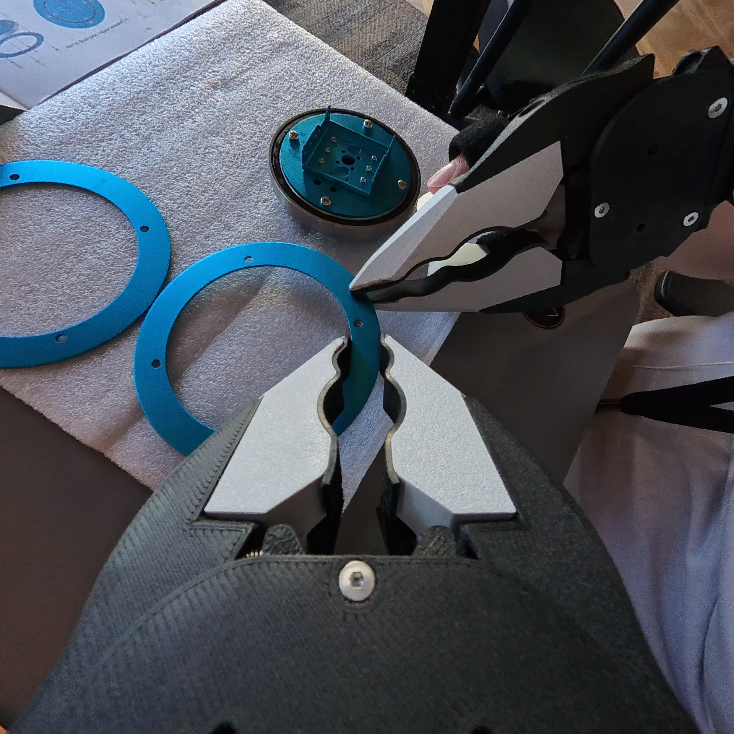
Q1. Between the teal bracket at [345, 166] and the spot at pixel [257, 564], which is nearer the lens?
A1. The spot at pixel [257, 564]

